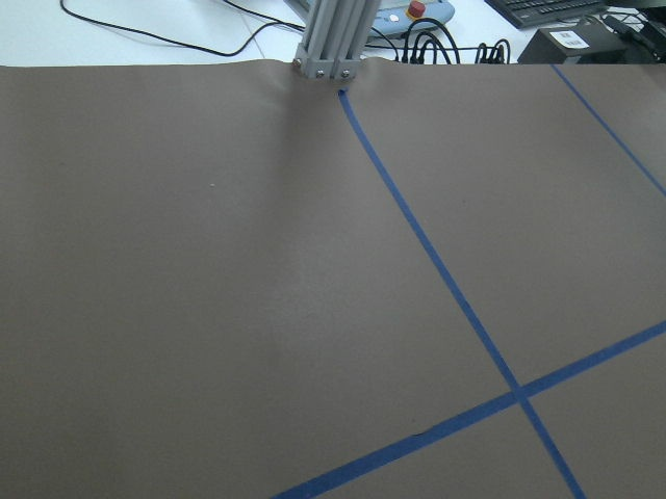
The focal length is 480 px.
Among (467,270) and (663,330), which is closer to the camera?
(467,270)

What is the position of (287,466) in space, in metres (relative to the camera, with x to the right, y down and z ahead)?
(-0.028, 0.135, 0.304)

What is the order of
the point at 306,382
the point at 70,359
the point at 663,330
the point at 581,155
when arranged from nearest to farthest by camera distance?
the point at 70,359 → the point at 306,382 → the point at 663,330 → the point at 581,155

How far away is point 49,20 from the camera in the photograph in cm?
61.4

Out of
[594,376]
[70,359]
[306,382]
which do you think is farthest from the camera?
[594,376]

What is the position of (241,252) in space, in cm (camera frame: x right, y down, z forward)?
(-7.2, 0.1, 38.1)

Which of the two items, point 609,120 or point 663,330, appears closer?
point 663,330

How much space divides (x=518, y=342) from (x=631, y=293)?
0.560 feet

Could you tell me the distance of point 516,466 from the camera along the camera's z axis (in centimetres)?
35.0

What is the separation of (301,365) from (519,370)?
7.29 inches

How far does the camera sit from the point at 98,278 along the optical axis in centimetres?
33.4

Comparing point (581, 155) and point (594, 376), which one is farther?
point (581, 155)

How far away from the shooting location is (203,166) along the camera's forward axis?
417mm

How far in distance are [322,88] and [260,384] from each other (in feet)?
1.095

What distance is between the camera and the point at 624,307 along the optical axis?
48.0cm

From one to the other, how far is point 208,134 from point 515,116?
0.394 m

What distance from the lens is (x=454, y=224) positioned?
18.57 inches

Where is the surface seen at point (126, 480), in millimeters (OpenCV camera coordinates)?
(-117, 131, 274)

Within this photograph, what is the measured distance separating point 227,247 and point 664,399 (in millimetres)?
404

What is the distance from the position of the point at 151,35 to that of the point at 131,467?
0.582 metres

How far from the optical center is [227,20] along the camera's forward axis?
2.392 feet

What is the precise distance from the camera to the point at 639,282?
0.508m

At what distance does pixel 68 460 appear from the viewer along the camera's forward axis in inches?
10.65
